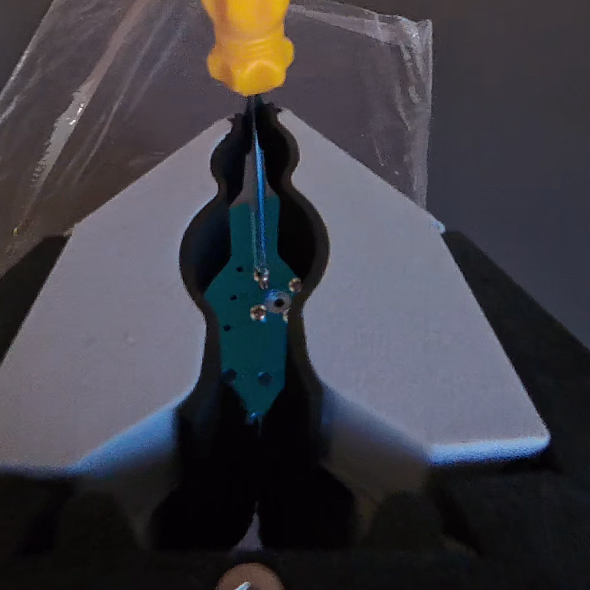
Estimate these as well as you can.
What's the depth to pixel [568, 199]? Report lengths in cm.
The camera is 20.3 cm from pixel [568, 199].
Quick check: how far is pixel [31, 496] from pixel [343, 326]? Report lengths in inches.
Looks like 1.6 in.
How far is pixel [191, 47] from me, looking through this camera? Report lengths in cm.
I'd say 24.1 cm.
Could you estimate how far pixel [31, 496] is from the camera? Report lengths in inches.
Depth: 2.6 in.
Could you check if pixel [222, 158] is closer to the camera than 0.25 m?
yes
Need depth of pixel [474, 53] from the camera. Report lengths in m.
Roughly 0.231 m.
